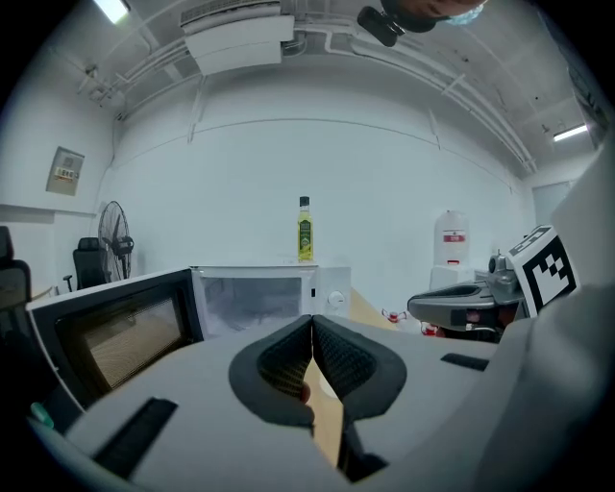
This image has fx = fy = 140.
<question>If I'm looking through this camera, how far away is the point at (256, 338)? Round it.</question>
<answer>approximately 0.07 m</answer>
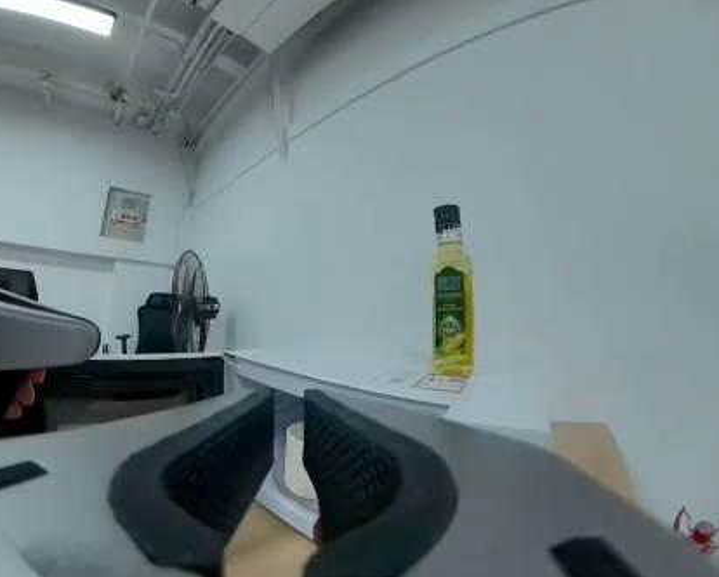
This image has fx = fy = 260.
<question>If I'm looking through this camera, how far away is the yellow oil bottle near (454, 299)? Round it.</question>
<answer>approximately 0.31 m</answer>
